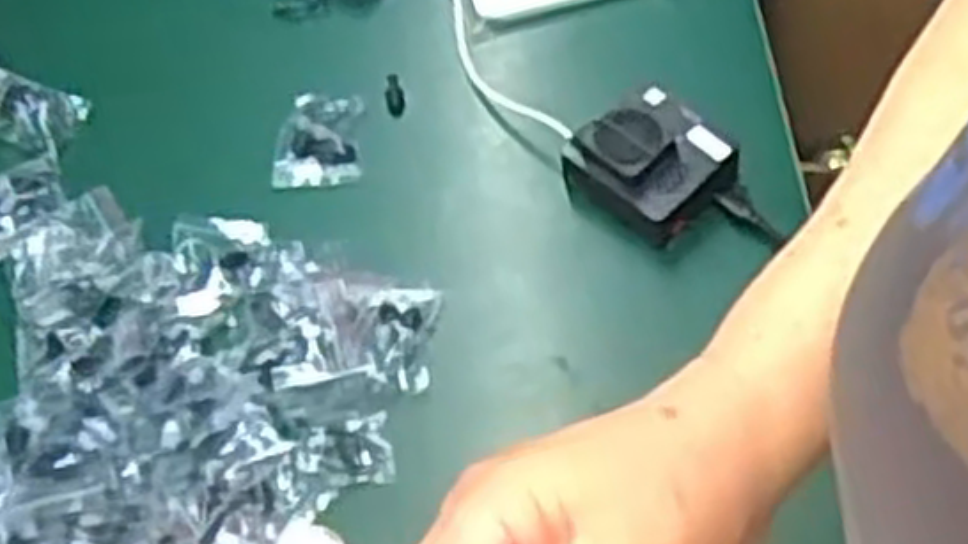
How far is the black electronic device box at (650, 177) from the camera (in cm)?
74.4
